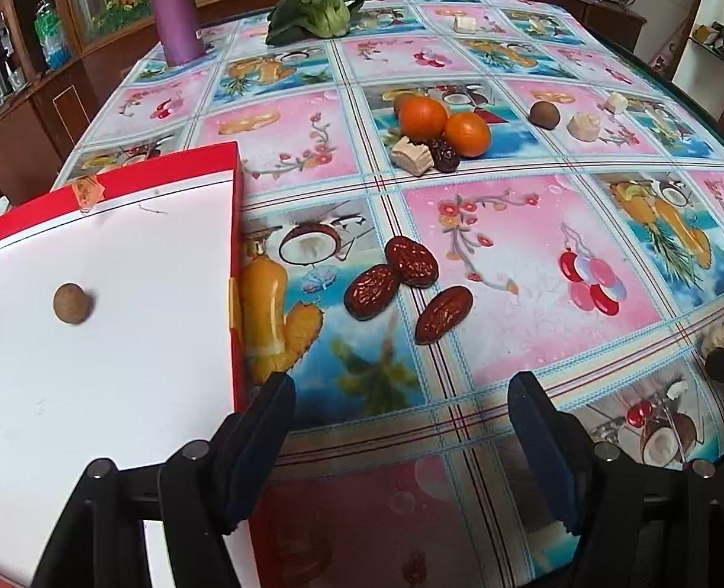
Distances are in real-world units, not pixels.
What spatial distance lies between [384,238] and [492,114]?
0.559 feet

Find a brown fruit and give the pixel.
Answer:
(73, 304)

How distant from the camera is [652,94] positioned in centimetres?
32.5

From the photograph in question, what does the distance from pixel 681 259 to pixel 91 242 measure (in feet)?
1.32

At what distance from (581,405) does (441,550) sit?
8.7 centimetres

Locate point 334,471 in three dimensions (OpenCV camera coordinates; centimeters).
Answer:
(-1.2, 7.0, 13.1)

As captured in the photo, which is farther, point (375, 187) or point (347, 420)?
point (375, 187)

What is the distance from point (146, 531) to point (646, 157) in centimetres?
43.8

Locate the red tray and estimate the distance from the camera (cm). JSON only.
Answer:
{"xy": [110, 179], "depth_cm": 20.0}

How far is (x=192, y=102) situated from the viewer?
0.31 m

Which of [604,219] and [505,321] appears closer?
[505,321]

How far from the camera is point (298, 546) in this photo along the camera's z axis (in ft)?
0.37

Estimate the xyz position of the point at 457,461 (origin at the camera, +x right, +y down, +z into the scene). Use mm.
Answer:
(36, 66, 130)

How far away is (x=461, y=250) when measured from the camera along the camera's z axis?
18.7 centimetres

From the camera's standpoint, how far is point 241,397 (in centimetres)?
13.3

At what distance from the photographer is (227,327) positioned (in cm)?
16.6

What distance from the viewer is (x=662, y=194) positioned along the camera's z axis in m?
0.21

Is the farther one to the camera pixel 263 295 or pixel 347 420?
pixel 263 295

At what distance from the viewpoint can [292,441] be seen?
0.14 metres
